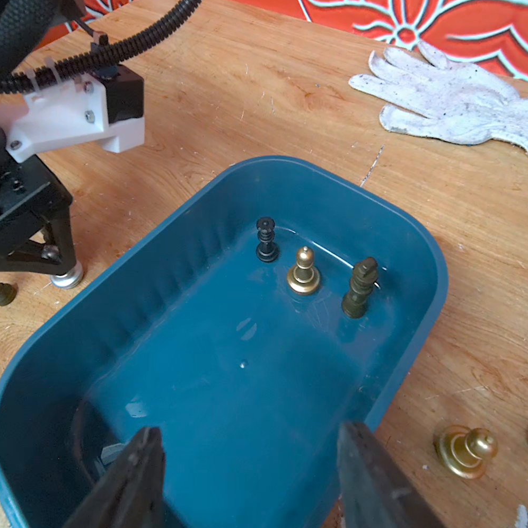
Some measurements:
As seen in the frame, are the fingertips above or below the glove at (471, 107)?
below
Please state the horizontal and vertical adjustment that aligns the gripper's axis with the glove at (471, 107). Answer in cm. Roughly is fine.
right 23 cm; up 4 cm
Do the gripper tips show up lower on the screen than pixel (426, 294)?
yes
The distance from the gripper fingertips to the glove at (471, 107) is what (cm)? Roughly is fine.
40 cm
